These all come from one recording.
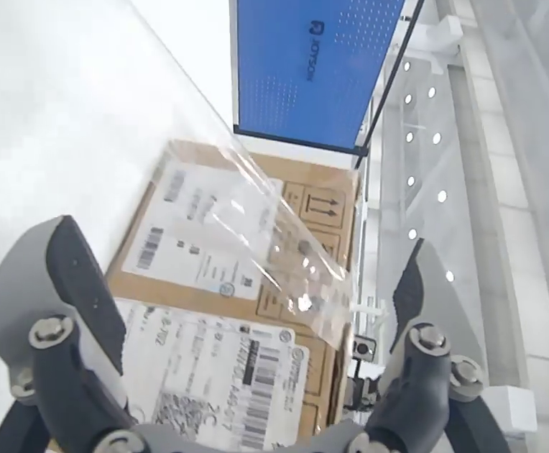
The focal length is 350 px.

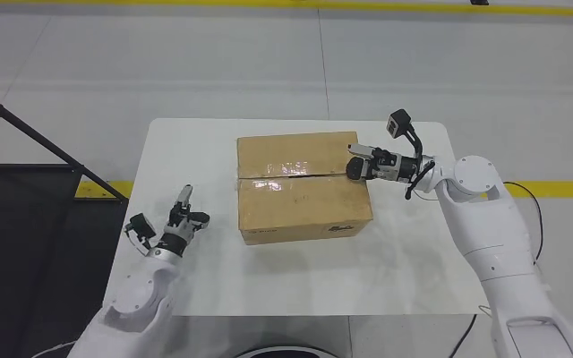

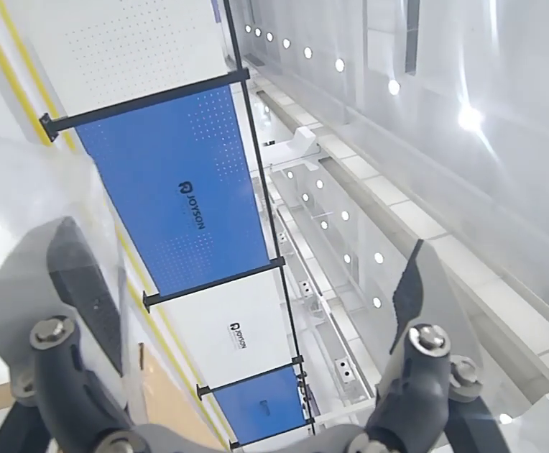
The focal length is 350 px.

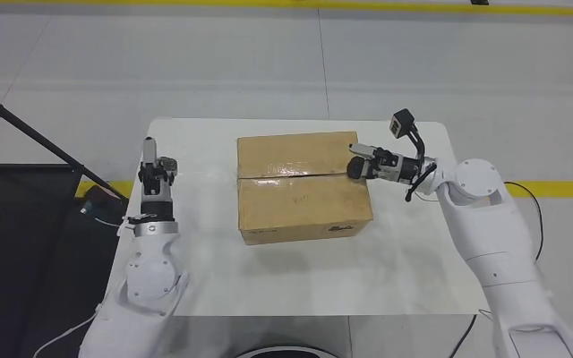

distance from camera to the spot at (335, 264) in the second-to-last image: 8.58 m.
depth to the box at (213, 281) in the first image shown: 0.23 m.
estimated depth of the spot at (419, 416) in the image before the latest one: 0.07 m.
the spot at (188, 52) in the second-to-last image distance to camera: 1.76 m.
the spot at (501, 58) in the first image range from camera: 6.80 m.
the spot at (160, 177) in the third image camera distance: 2.09 m.
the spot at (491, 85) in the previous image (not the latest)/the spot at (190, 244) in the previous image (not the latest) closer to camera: The spot at (190, 244) in the previous image (not the latest).
